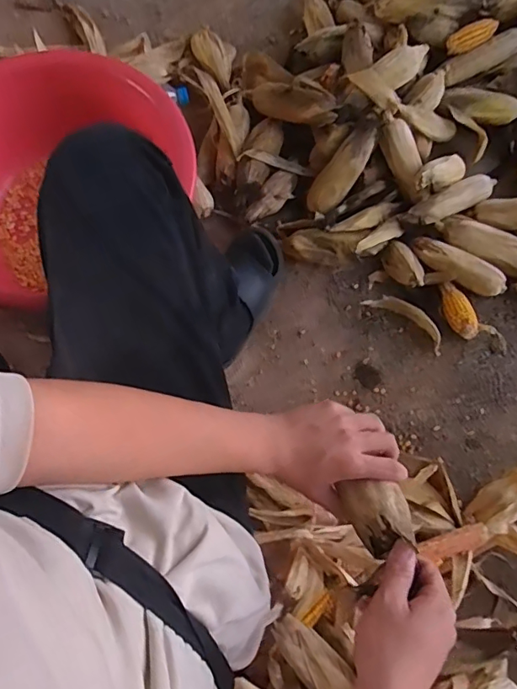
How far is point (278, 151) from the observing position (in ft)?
3.521

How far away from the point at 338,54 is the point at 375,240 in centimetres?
43.9

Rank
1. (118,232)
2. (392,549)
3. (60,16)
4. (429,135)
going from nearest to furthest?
(392,549) → (118,232) → (429,135) → (60,16)

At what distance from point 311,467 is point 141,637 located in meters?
0.206

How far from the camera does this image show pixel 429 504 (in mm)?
848

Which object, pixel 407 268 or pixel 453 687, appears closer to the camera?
pixel 453 687

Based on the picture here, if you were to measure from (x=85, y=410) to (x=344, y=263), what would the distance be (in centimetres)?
67.8

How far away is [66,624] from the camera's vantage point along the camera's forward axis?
0.845 feet

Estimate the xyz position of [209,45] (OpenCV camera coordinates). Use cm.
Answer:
(-11.5, -69.5, 117.9)

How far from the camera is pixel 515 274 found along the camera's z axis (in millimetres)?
1011

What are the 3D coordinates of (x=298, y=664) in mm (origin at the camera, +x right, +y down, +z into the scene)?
(55, 439, 695)

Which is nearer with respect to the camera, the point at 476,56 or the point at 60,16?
the point at 476,56

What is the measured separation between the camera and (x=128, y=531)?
383 millimetres

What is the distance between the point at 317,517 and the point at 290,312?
0.409m

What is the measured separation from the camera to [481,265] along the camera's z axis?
3.196ft

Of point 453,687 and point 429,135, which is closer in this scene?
point 453,687

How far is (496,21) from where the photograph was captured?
1.084 meters

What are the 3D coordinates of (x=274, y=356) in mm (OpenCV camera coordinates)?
(33, 24, 1015)

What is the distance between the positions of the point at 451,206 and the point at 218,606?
35.12 inches

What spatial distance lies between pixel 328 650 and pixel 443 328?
2.012 feet

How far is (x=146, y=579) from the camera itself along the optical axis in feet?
1.197

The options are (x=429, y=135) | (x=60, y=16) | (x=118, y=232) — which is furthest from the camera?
(x=60, y=16)

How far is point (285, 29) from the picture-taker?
1.227 meters
